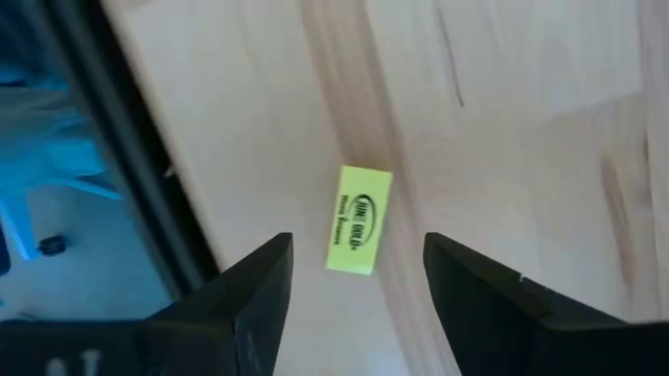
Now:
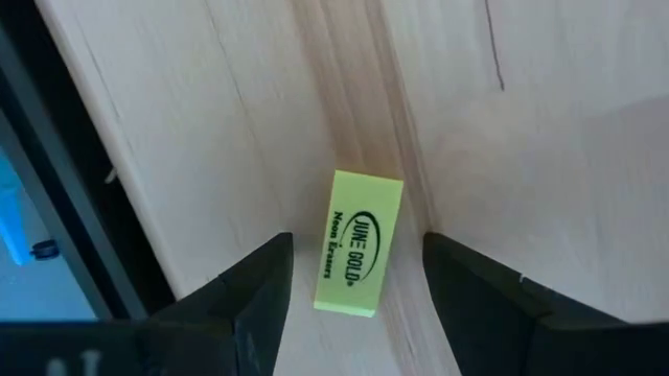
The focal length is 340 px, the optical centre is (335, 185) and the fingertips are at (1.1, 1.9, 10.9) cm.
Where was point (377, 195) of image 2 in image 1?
[373, 183]
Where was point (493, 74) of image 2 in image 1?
[455, 94]
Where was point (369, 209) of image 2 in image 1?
[367, 193]
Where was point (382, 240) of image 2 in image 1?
[377, 216]
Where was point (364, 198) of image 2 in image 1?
[363, 185]
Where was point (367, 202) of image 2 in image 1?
[366, 187]
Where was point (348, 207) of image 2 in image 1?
[352, 191]
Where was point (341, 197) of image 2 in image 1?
[346, 185]
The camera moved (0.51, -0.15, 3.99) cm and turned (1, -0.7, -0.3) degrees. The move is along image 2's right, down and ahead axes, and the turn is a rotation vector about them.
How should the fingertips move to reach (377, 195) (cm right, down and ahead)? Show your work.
Match in image 1: (373, 183)
Lens distortion: small
Corrected for the turn = (373, 183) rotated by (-1, 0.7, 0.3) degrees = (377, 189)
Parallax in y = 189 - 195 = -6 px, too small to triangulate
Estimated depth ~ 9.7 cm
Right of the camera = (x - centre x) * depth / focal length = (377 - 335) * 9.7 / 340 = 1.2 cm
Down from the camera = (y - centre y) * depth / focal length = (195 - 185) * 9.7 / 340 = 0.3 cm
From the fingertips = (right, down, depth) - fingertips = (1.2, 0.3, 9.7) - (1.1, 1.9, 10.9) = (0.1, -1.6, -1.2) cm
If I closed now, would that point be between the fingertips? no
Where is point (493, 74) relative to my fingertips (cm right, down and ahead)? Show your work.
Match in image 1: (455, 94)
Lens distortion: small
Corrected for the turn = (455, 94) rotated by (-1, 0.7, 0.3) degrees = (460, 101)
Parallax in x = 460 - 493 = -33 px
Pixels from centre = 460 - 335 = 125 px
Depth = (focal length * move right - pixels from centre * move ahead) / parallax = (340 * 0.51 - 125 * 3.99) / (-33) = (173.4 - 498.75) / (-33) = -325.35 / (-33) = 9.9 cm
Right of the camera = (x - centre x) * depth / focal length = (493 - 335) * 9.9 / 340 = 4.6 cm
Down from the camera = (y - centre y) * depth / focal length = (74 - 185) * 9.9 / 340 = -3.2 cm
From the fingertips = (right, down, depth) - fingertips = (4.6, -3.2, 9.9) - (1.1, 1.9, 10.9) = (3.5, -5.1, -1.0) cm
If I closed now, would that point be between the fingertips? no
